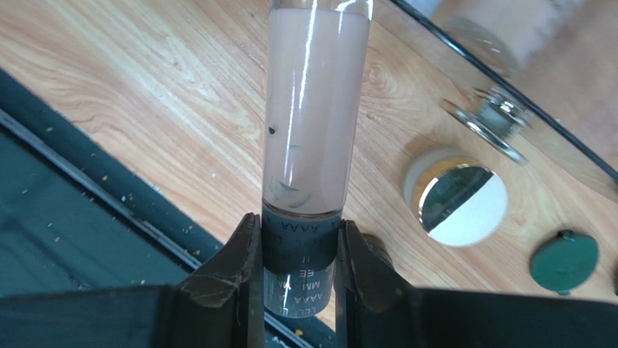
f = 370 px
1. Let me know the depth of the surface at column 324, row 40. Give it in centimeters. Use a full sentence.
The range from the camera to the surface at column 324, row 40 is 9.8 centimeters.
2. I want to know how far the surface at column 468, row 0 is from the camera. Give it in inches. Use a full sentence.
The surface at column 468, row 0 sits 5.6 inches from the camera.
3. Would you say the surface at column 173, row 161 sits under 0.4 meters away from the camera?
yes
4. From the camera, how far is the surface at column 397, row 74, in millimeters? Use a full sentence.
In this image, the depth of the surface at column 397, row 74 is roughly 248 millimeters.
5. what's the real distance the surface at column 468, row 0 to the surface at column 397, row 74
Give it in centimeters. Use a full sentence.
The estimated distance from the surface at column 397, row 74 to the surface at column 468, row 0 is 10.6 centimeters.
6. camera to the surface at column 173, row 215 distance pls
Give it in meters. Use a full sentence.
The camera is separated from the surface at column 173, row 215 by 0.287 meters.
